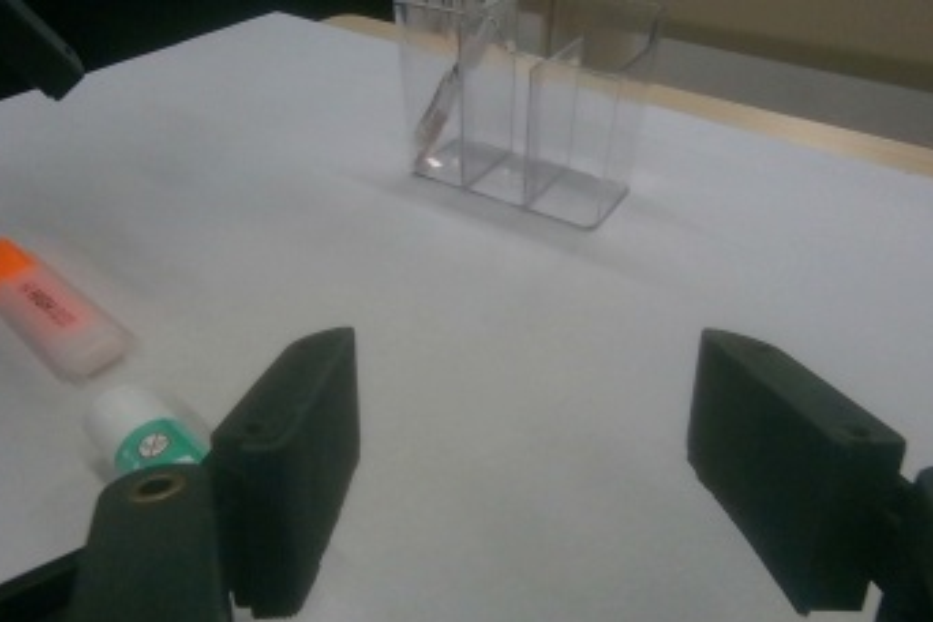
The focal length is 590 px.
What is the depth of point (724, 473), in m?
0.09
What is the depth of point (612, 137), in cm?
29.1
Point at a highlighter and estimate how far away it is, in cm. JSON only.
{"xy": [64, 326], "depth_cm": 25.5}
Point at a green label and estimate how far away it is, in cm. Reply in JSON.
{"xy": [159, 443], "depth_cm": 19.6}
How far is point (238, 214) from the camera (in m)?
0.34
